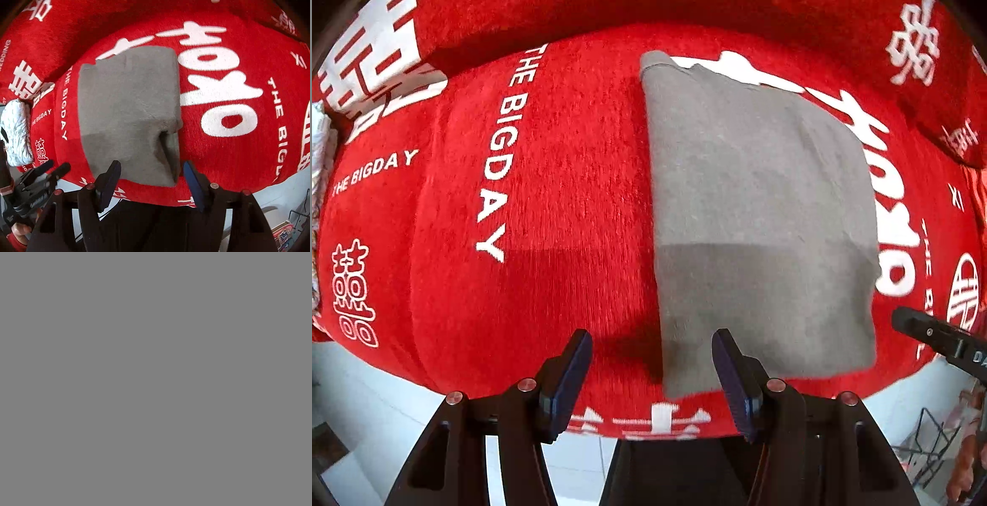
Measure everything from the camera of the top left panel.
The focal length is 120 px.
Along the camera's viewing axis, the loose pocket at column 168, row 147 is 187 millimeters out.
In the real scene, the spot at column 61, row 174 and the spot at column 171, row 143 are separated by 189 millimeters, point to point.
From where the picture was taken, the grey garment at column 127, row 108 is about 194 millimeters away.
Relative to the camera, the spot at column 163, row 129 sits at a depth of 170 millimeters.
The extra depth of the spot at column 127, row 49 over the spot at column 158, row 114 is 27 millimeters.
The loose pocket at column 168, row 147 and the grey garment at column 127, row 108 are 92 millimeters apart.
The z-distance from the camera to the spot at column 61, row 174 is 142 millimeters.
